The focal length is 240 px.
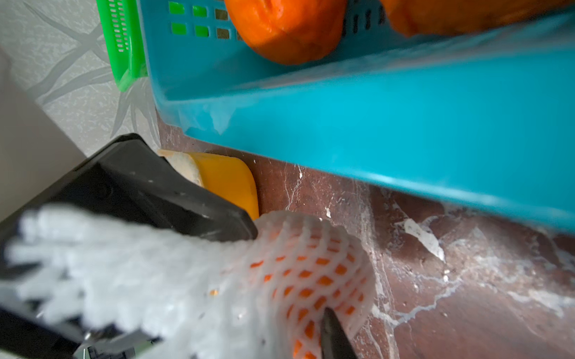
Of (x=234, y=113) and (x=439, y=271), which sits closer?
(x=234, y=113)

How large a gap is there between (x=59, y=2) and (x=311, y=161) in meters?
0.841

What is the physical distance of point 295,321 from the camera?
0.276 feet

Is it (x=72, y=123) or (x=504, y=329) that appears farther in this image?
(x=72, y=123)

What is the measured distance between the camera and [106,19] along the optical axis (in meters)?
0.410

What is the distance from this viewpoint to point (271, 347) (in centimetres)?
7.2

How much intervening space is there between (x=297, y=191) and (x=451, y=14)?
165mm

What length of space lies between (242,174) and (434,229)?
0.625ft

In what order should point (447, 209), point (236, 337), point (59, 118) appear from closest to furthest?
1. point (236, 337)
2. point (447, 209)
3. point (59, 118)

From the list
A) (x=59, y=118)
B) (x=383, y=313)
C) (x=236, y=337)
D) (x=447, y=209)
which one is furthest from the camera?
(x=59, y=118)

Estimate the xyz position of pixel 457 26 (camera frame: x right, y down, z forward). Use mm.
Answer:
(56, -47, 78)

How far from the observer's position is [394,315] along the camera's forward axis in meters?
0.159

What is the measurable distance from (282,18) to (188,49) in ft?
0.238

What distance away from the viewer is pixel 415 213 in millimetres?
138

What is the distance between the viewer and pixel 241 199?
0.257m

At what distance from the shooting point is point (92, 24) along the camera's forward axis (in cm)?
60.7

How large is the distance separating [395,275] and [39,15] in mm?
853

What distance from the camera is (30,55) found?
552 mm

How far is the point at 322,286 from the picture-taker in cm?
9.4

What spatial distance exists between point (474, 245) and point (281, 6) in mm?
144

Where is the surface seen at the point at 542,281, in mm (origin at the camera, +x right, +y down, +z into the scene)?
(109, 41, 100)

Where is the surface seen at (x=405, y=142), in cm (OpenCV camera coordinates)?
(1.7, -0.5, 3.4)

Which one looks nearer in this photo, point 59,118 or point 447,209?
point 447,209
